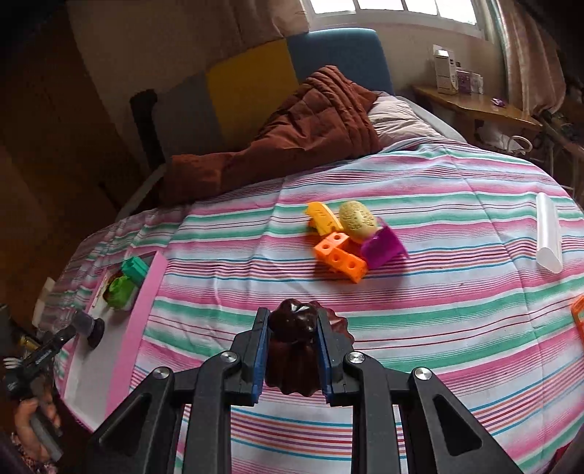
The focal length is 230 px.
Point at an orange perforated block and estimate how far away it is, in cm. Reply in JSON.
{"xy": [341, 257], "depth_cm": 23.2}
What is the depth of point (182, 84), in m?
0.727
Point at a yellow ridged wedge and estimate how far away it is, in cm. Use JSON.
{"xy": [323, 216], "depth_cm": 27.5}
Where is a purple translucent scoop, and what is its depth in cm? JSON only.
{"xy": [381, 246], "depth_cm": 21.2}
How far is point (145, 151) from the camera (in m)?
1.008
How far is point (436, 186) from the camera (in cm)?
28.7
